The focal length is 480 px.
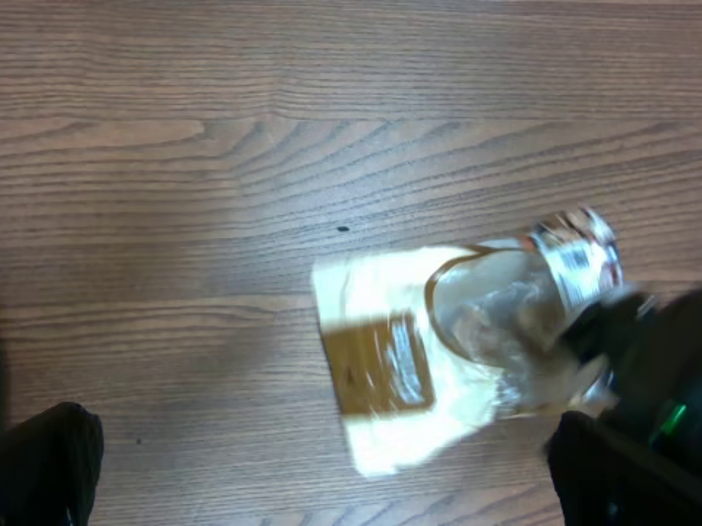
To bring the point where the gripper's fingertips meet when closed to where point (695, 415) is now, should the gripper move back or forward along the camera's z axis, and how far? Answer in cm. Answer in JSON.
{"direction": "forward", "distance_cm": 7.2}

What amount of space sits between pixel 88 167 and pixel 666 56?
17.79 inches

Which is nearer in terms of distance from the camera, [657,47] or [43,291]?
[43,291]

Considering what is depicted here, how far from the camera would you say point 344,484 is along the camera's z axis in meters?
0.35

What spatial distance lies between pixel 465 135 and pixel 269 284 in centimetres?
18.4

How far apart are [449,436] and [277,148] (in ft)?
0.82

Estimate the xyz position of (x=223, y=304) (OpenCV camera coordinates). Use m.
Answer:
(-0.090, 0.029, 0.327)

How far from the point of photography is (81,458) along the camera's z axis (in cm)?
8.9

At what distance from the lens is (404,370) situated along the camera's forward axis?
1.170ft

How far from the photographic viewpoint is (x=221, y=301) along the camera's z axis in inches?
12.88

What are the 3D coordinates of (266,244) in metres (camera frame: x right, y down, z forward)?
(-0.060, -0.013, 0.333)

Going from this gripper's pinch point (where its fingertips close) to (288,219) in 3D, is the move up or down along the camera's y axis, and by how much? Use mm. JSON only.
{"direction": "up", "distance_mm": 65}

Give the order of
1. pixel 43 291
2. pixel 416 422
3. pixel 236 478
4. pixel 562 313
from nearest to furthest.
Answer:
pixel 43 291, pixel 236 478, pixel 416 422, pixel 562 313

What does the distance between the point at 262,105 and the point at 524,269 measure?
0.760 ft

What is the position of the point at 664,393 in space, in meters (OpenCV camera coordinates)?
(0.117, 0.049, 0.183)

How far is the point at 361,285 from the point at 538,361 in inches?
6.11

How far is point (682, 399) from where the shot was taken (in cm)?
17.5

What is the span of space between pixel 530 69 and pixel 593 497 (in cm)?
35.7

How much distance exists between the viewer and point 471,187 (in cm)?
36.4

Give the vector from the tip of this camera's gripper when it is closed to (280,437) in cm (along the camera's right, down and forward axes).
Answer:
(-4.5, 9.2, 24.3)

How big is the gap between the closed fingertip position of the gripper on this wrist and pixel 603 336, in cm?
22.6

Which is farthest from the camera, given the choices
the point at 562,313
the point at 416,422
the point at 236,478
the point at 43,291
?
the point at 562,313

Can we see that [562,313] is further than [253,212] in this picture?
Yes

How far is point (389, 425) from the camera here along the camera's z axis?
355 millimetres

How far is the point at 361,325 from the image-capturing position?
1.145 feet

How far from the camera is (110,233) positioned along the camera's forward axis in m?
0.31
